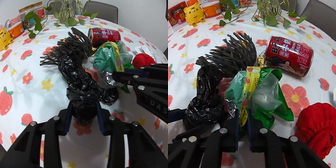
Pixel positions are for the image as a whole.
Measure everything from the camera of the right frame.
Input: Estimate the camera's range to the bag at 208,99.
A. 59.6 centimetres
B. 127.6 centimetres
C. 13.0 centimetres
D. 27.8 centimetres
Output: C
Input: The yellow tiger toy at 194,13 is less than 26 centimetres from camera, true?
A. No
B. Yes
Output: A
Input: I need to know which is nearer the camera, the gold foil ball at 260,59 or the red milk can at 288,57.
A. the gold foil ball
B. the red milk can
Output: B
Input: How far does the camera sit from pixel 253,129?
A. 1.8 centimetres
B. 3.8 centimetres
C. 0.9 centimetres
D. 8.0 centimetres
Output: D
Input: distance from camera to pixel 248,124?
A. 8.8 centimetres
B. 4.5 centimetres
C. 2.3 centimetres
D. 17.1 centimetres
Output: A
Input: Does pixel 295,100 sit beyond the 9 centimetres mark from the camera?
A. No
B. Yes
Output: B
